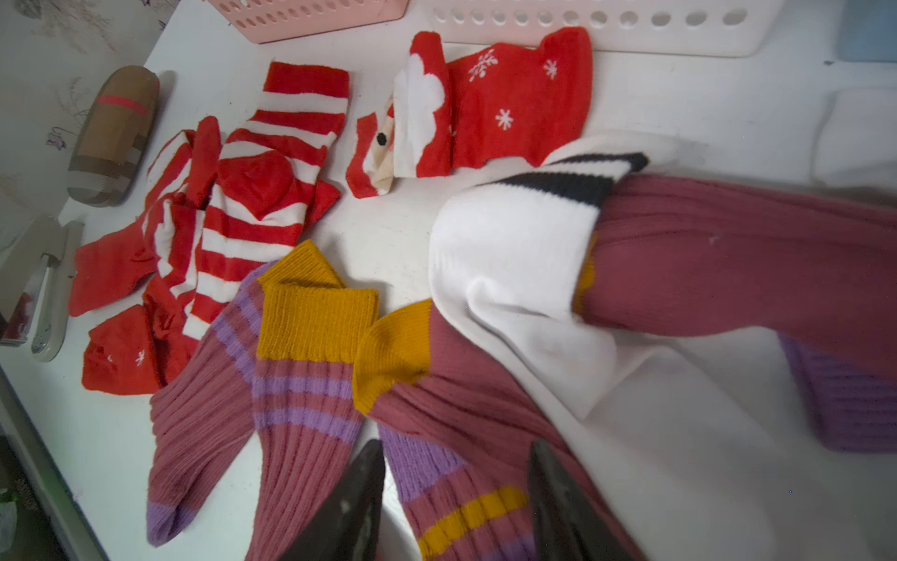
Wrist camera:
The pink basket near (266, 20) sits 382 mm from the gripper's fingertips.
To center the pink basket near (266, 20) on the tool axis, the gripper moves 176 mm to the left and 158 mm up.
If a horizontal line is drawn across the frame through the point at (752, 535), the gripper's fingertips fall above it.
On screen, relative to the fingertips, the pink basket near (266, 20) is higher.
